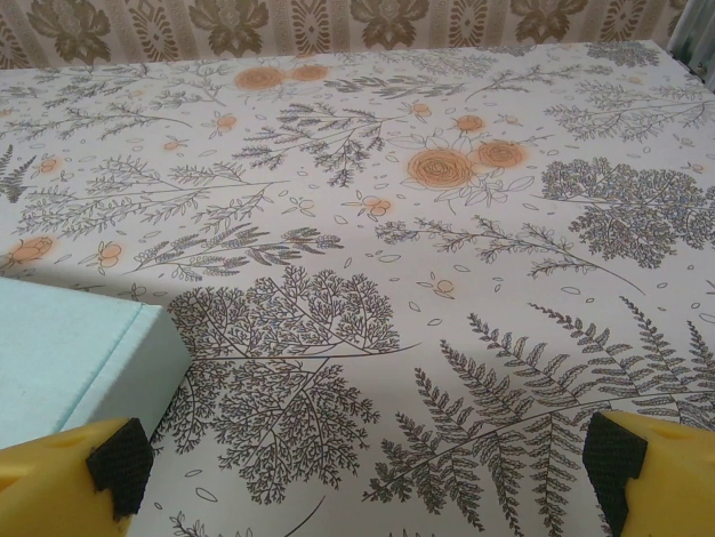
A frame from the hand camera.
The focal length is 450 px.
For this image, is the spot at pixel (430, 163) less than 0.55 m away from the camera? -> yep
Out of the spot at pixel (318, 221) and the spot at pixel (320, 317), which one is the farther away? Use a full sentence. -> As for the spot at pixel (318, 221) and the spot at pixel (320, 317), the farther away is the spot at pixel (318, 221).
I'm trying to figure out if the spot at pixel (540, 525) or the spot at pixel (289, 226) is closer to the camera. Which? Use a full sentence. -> Between the spot at pixel (540, 525) and the spot at pixel (289, 226), the one more in the foreground is the spot at pixel (540, 525).
